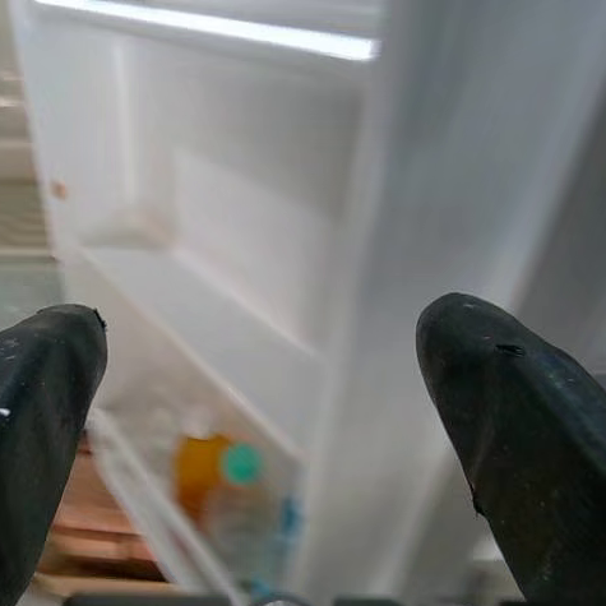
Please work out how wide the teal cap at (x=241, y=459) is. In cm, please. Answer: Probably around 3.5 centimeters.
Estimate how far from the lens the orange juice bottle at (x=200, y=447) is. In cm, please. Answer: 50.5 centimeters from the camera.
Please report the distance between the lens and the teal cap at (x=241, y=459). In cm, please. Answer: The teal cap at (x=241, y=459) sits about 44.0 centimeters away.
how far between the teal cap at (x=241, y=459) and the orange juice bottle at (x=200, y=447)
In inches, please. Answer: My estimate is 3.0 inches.
